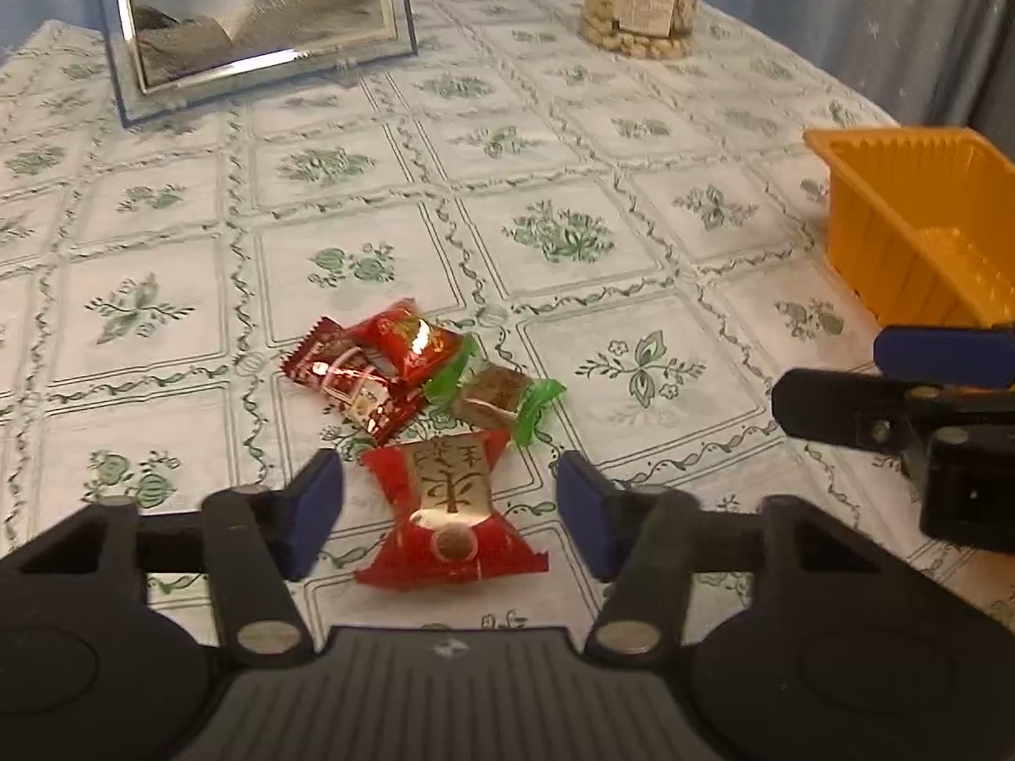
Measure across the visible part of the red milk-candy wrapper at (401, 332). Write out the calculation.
Actual span: about 3.1 cm
Opposite edges: (377, 313), (442, 365)
Span in pixels = sqrt((442 - 377)^2 + (365 - 313)^2) = 83 px
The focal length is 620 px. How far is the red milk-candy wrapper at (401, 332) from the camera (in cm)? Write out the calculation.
Distance = focal length * actual span / span in pixels = 620 * 3.1 / 83 = 23.2 cm
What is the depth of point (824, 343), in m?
0.25
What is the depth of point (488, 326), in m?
0.25
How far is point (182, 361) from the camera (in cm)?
23.2
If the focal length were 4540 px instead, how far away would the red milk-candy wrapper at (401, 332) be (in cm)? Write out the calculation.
Distance = focal length * actual span / span in pixels = 4540 * 3.1 / 83 = 169.6 cm
